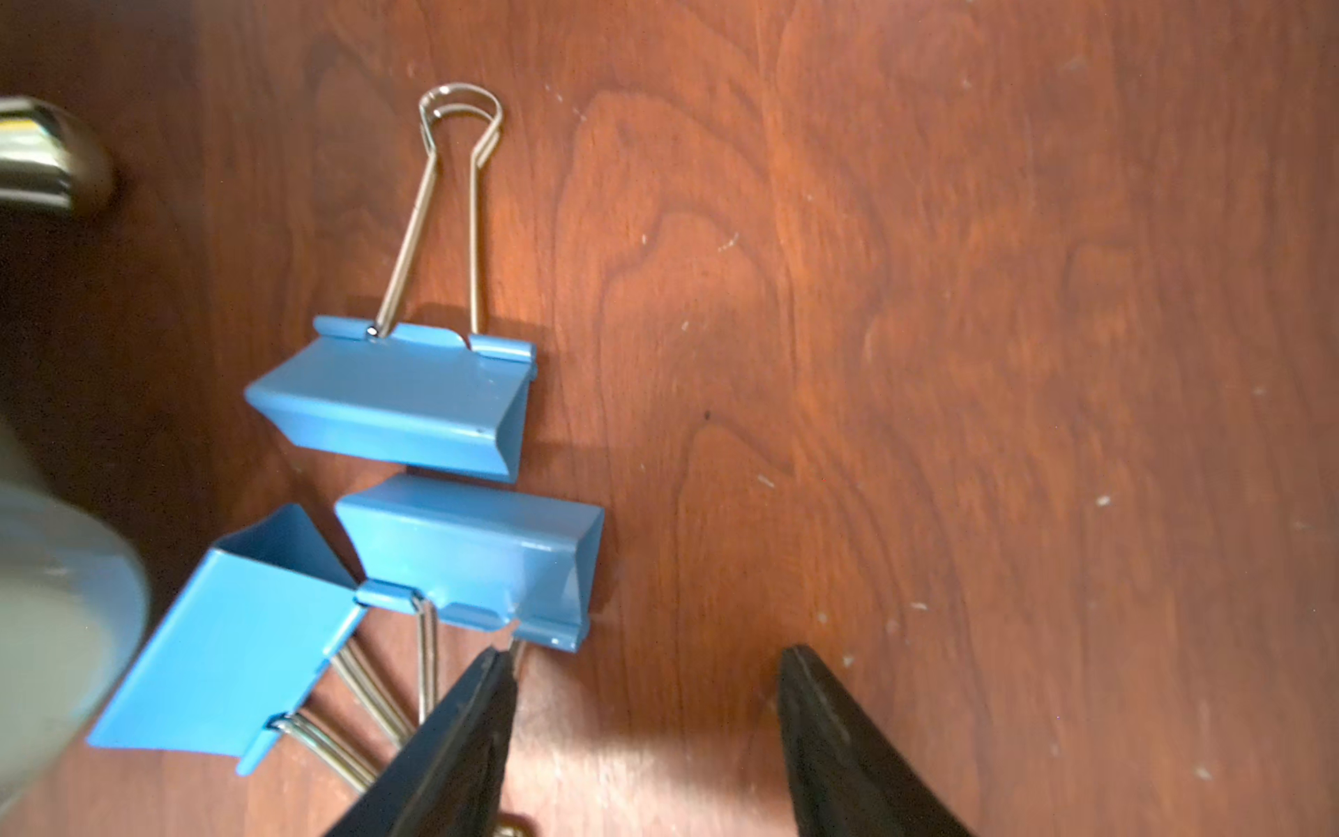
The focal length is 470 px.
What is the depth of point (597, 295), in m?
0.107
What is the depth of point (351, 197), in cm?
11.7
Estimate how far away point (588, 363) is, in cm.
10.6
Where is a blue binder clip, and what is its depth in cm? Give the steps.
Pixel: (388, 393)
Endpoints: (377, 459), (442, 85)
Size in pixels = √((442 − 377)² + (459 − 85)²) = 380 px
Actual size ≈ 8.4 cm
Depth = focal length × actual size / size in pixels = 470 × 8.4 / 380 = 10.4 cm
